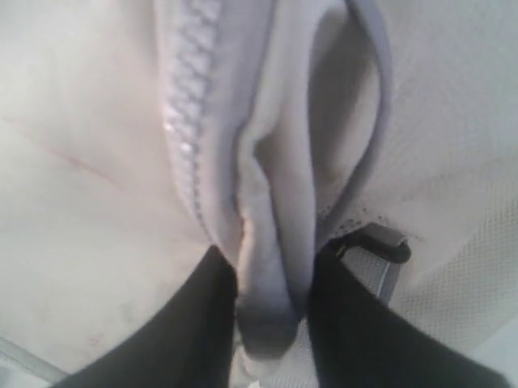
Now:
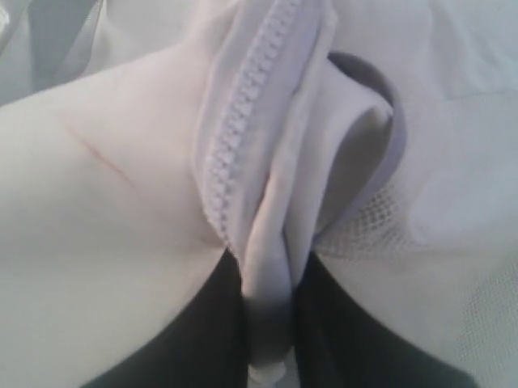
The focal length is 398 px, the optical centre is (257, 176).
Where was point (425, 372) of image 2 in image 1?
on the gripper
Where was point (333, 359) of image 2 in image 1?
on the gripper
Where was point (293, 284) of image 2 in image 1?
on the gripper
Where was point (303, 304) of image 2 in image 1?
on the gripper
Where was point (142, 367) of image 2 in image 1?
on the gripper
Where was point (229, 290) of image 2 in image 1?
on the gripper
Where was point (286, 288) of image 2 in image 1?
moved
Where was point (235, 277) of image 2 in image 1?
on the gripper
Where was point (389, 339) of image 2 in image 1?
on the gripper
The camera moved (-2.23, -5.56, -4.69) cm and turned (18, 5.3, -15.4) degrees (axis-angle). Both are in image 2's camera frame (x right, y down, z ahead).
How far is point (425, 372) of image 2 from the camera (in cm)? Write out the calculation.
In image 1: it moves with the camera, so can't triangulate
Depth ≈ 5.8 cm
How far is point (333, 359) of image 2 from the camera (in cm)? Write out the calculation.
In image 1: it moves with the camera, so can't triangulate
Depth ≈ 6.3 cm
